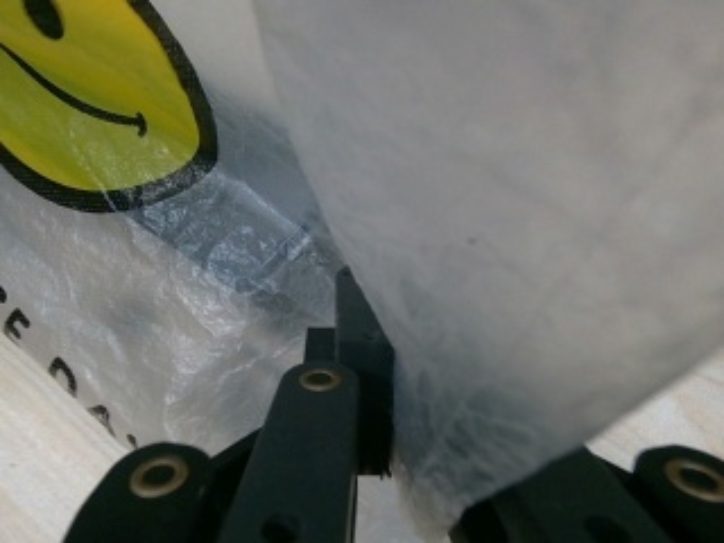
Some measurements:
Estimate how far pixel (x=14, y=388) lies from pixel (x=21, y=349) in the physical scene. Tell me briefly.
About 1.4 cm.
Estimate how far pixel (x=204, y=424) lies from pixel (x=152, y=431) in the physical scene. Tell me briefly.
About 1.8 cm.
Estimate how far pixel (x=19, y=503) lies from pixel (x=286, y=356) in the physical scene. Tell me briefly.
About 9.8 cm.
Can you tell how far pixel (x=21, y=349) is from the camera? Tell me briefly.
About 17.3 cm.
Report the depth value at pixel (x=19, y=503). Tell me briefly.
Depth: 15.2 cm.
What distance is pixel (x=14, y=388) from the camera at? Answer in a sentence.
I'd say 16.7 cm.
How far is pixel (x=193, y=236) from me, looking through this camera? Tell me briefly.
Somewhere near 18.0 cm.
